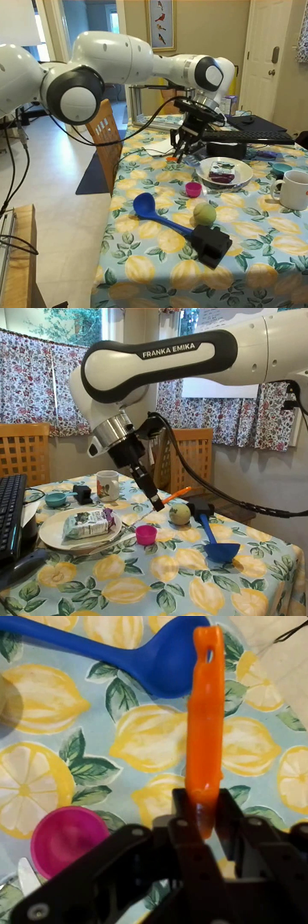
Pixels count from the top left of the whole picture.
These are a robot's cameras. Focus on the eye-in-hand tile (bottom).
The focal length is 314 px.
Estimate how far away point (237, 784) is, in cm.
32.9
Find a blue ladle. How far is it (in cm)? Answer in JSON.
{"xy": [165, 665], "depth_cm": 31.1}
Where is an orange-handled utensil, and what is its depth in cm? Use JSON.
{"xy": [205, 727], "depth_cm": 14.9}
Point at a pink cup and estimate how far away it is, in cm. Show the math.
Pixel: (70, 838)
Edge pixels: (32, 859), (95, 813)
Size in the image = sqrt((95 - 32)^2 + (859 - 813)^2) = 78 px
Actual size: about 5.6 cm
Depth = focal length * actual size / size in the image = 314 * 5.6 / 78 = 22.5 cm
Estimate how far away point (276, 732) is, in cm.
35.6
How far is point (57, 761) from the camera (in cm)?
27.9
